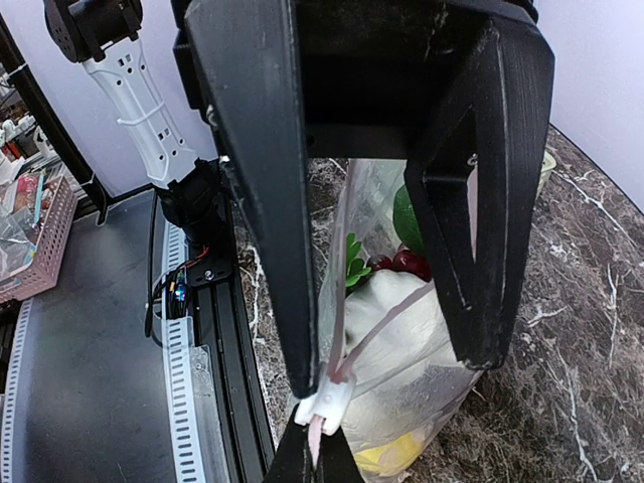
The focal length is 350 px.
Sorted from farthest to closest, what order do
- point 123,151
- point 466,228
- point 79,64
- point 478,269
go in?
point 123,151, point 79,64, point 466,228, point 478,269

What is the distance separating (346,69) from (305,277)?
0.057 meters

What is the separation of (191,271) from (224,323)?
0.110 meters

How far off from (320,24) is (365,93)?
0.091 feet

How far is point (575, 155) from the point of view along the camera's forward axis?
1.777ft

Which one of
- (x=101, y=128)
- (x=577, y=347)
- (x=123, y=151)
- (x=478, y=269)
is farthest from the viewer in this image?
(x=123, y=151)

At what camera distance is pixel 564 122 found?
58.9cm

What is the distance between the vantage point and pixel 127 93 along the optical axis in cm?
32.3

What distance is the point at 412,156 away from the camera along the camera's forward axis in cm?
10.9

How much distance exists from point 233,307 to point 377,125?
408 mm

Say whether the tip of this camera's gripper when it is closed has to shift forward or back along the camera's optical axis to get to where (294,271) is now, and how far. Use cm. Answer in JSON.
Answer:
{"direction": "back", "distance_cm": 3.8}

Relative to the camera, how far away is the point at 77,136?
1.816 feet

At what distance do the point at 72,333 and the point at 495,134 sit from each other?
630 mm

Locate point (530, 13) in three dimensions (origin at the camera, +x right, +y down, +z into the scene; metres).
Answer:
(0.062, -0.064, 0.069)

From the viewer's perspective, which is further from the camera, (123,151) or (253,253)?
(123,151)

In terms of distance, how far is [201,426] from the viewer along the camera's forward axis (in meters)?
0.360

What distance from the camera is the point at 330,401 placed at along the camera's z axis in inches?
3.14

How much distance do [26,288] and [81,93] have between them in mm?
390

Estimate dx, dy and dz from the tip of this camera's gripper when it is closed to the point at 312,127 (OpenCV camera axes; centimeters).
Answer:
(0.0, -8.8, 1.1)

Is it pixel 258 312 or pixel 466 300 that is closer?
pixel 466 300

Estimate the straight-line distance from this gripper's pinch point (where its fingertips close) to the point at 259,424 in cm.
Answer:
31.9

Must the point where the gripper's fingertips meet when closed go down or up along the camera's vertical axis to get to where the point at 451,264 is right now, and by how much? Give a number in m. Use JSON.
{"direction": "up", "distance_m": 0.046}

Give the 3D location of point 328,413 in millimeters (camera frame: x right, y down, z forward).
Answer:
(4, 42, 79)

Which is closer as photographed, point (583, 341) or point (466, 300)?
point (466, 300)

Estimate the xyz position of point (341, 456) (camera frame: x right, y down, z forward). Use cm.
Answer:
(0.6, 4.7, 6.5)

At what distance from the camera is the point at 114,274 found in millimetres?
539

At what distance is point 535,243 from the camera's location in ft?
1.454
